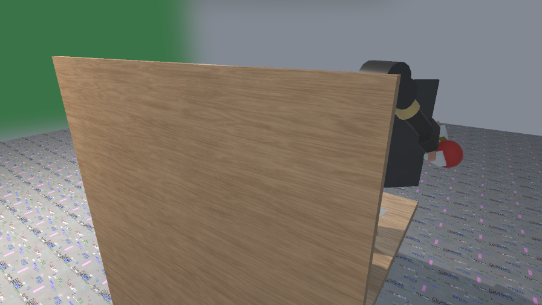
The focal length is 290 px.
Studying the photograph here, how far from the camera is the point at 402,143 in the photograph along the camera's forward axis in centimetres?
87.3

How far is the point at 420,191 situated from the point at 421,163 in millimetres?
1844

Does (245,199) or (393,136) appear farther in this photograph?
(393,136)

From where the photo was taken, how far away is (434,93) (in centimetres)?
82.8

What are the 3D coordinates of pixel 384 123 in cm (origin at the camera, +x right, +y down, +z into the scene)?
(14.8, -3.8, 37.8)

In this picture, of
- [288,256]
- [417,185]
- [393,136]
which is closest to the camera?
[288,256]

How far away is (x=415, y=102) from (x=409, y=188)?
2146 mm

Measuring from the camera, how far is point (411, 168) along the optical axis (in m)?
0.91

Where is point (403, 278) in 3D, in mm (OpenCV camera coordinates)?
(720, 687, 1576)

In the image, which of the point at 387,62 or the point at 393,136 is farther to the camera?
the point at 393,136

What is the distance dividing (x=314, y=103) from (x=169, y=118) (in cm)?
36.3

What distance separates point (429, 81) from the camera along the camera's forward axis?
0.81 meters

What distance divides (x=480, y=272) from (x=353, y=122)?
1.77 m

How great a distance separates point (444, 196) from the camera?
244.0cm

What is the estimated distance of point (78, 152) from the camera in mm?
1004

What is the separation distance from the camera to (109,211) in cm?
99.2

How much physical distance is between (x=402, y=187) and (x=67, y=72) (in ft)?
8.32

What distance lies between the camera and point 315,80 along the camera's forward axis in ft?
1.37

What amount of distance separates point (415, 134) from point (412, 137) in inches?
0.49

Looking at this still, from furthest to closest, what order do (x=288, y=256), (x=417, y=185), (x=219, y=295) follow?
1. (x=417, y=185)
2. (x=219, y=295)
3. (x=288, y=256)

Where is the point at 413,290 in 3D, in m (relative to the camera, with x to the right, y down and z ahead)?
(0.739, 0.714, 1.502)

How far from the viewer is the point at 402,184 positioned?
923 millimetres

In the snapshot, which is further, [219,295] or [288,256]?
[219,295]
